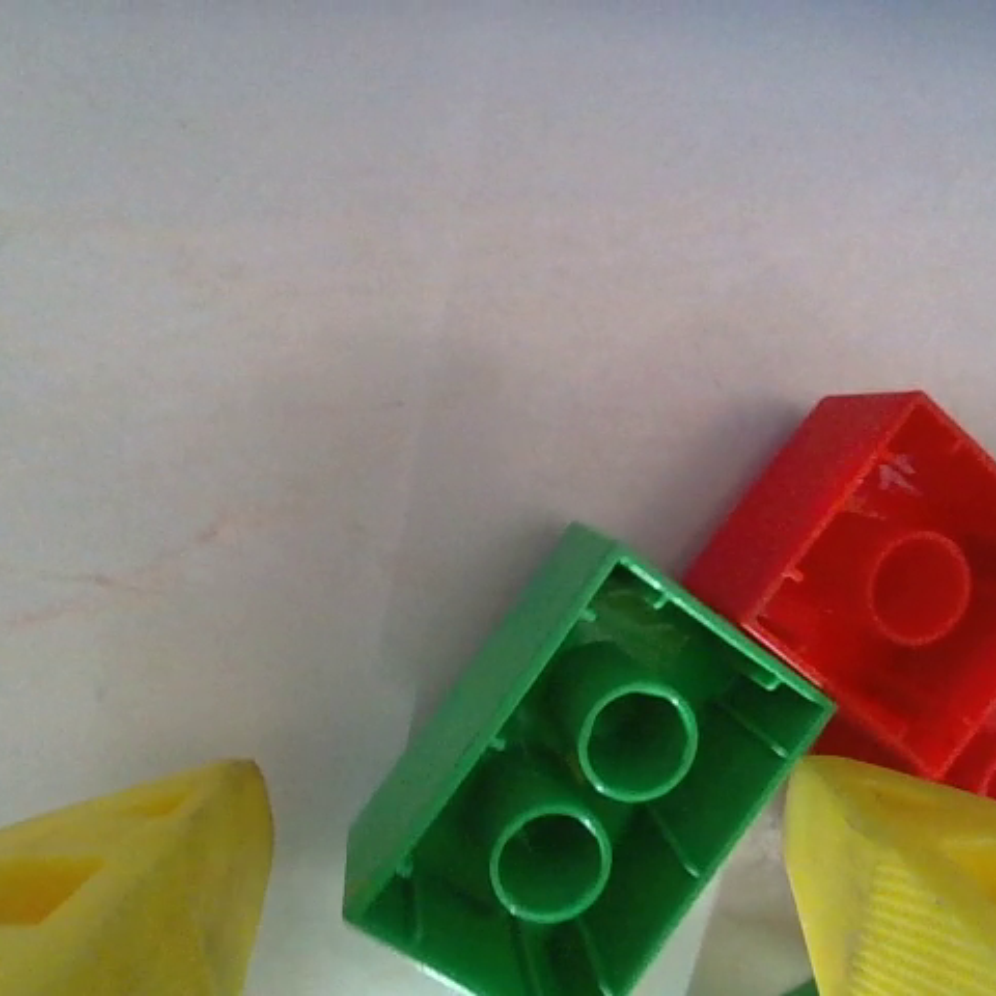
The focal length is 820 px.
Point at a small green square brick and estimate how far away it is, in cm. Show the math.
Location: (579, 787)
Edge pixels: (445, 703), (700, 889)
Size in pixels = sqrt((700 - 445)**2 + (889 - 703)**2) = 316 px
True size ~ 3.5 cm
Depth = focal length * true size / size in pixels = 820 * 3.5 / 316 = 9.1 cm
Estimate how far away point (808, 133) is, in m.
0.106
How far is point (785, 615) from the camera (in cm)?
9.3
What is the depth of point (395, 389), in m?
0.100
